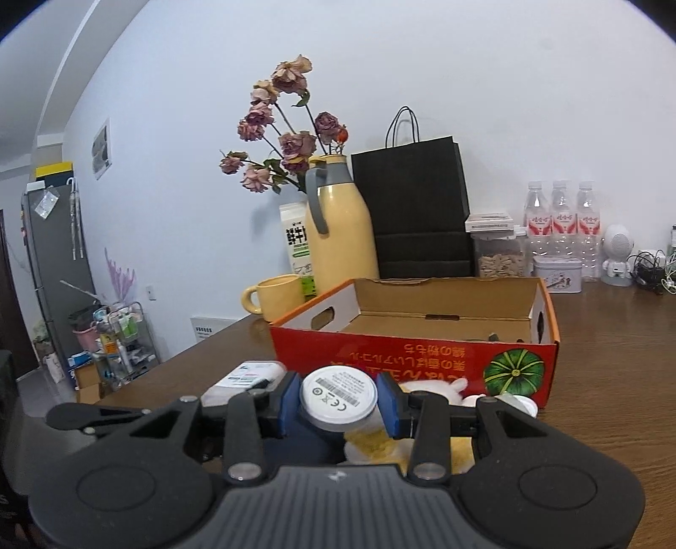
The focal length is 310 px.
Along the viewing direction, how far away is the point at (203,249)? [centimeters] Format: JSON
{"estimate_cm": 119.1}
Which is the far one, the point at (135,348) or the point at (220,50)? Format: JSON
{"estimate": "point at (135,348)"}
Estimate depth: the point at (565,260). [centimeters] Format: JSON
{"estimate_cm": 50.8}
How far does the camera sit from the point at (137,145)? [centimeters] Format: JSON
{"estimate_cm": 123.1}
